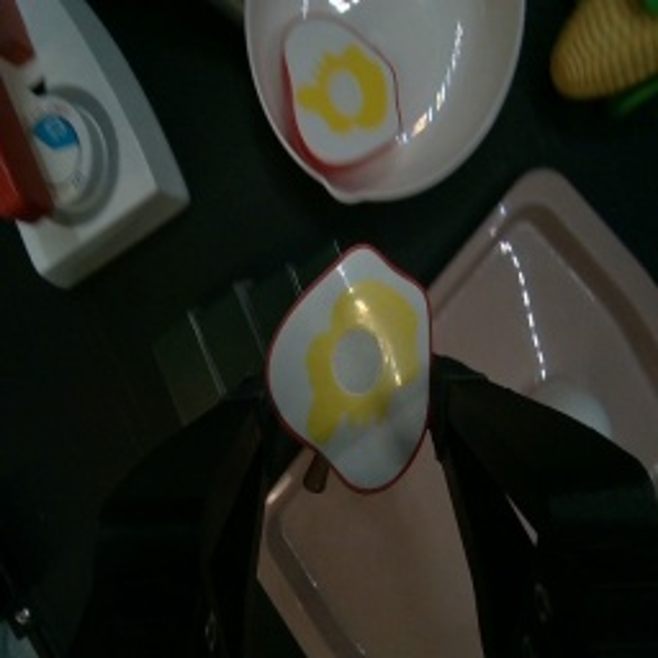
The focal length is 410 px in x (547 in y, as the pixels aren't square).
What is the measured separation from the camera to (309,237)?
0.667ft

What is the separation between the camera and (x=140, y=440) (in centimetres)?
20.9

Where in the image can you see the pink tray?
[553, 284]
